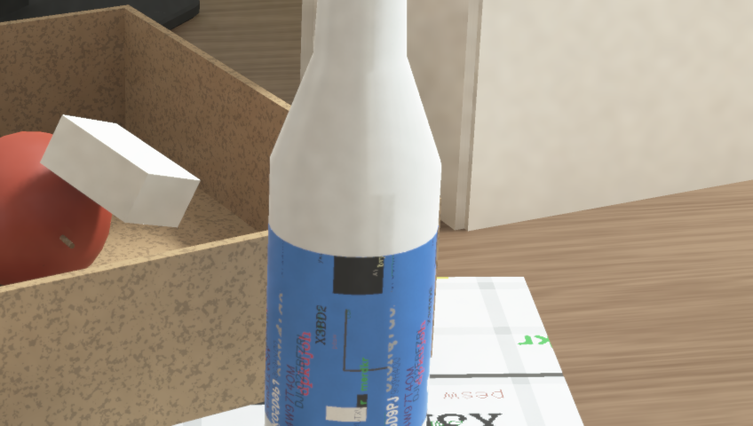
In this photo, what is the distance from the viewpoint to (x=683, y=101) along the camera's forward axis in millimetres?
1006

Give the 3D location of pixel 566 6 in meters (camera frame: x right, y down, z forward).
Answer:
(0.093, -0.101, 0.948)

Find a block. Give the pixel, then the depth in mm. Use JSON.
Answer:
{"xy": [120, 171], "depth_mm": 810}

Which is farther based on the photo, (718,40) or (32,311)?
(718,40)

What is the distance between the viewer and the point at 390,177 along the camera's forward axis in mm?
651

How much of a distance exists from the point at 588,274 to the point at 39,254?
0.861 feet

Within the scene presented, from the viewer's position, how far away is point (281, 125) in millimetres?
911

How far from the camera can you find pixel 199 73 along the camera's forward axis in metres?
0.974

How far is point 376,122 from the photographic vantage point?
64.9 cm

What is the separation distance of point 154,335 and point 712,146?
388 millimetres

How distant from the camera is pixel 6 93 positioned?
1.017 metres

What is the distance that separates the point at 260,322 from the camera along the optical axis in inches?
30.86

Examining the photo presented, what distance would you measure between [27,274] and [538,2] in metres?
0.279

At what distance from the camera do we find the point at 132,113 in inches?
41.41

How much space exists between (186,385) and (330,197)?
157 millimetres

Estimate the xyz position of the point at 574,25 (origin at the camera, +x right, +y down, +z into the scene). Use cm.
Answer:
(9.7, -9.3, 95.4)

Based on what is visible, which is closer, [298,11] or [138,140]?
[138,140]

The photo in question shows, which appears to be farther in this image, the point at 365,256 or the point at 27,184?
the point at 27,184
